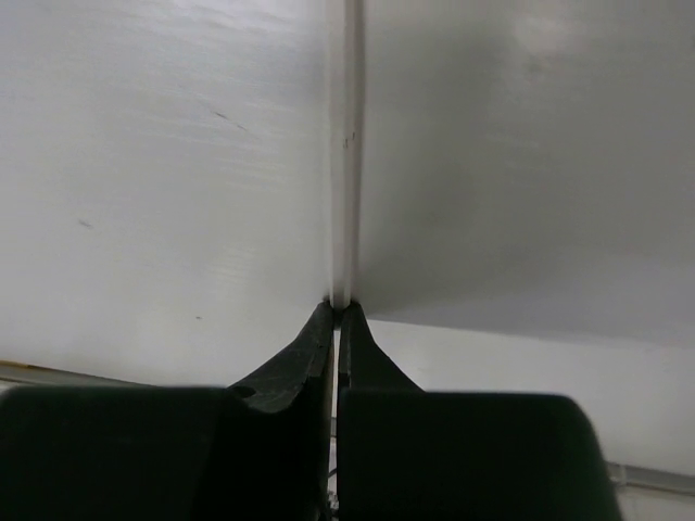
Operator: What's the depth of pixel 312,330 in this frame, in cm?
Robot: 11.3
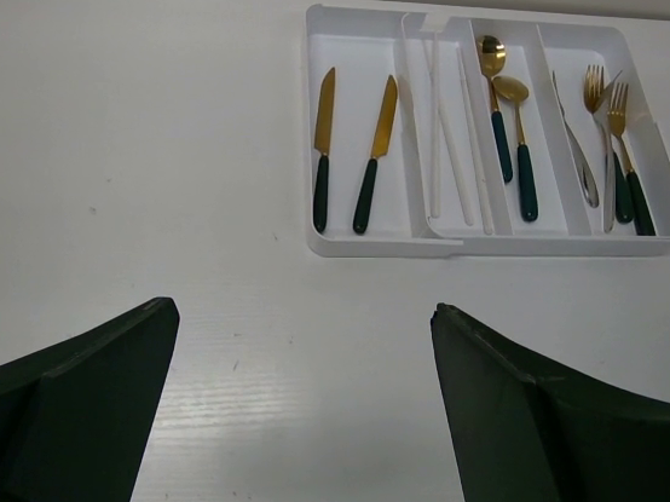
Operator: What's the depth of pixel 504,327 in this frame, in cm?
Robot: 44.0
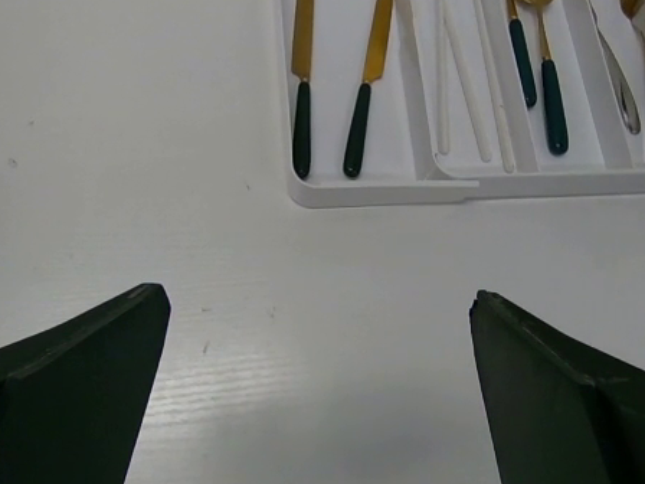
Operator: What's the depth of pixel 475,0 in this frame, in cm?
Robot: 49.1
